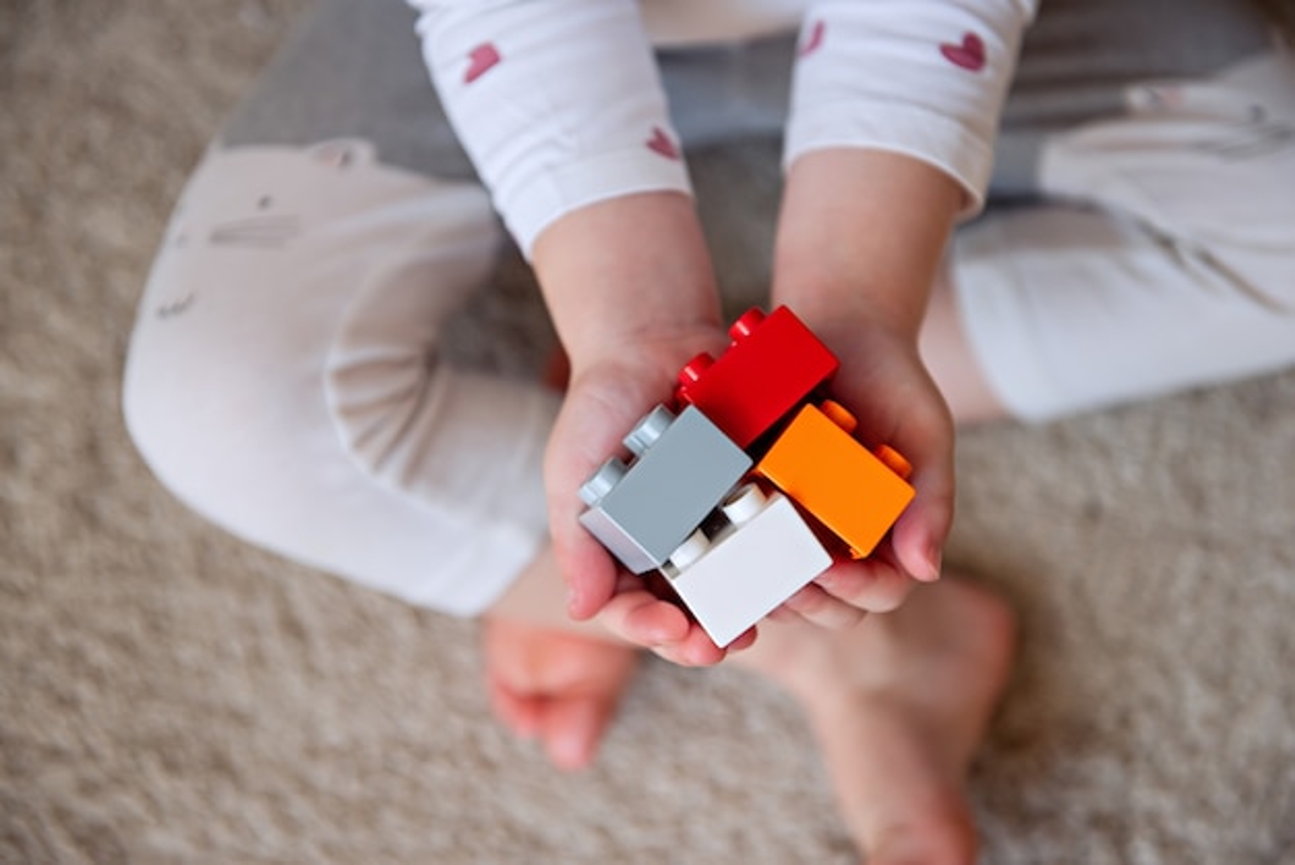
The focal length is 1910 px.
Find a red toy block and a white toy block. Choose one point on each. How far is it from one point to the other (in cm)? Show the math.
Red toy block: at (758, 375), depth ≈ 39.0 cm
White toy block: at (745, 563), depth ≈ 38.0 cm
Difference in the image plane ≈ 3.8 cm
Depth difference = 39.0 − 38.0 = 1.0 cm
Distance = √(difference in the image plane² + depth difference²) = √(3.8² + 1.0²) = 3.9 cm
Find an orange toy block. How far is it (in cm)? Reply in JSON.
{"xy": [838, 476], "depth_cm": 38.1}
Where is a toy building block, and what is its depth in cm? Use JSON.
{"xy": [660, 487], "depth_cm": 37.9}
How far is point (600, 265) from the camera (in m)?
0.453
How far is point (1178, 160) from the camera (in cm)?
54.3
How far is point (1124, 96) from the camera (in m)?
0.551
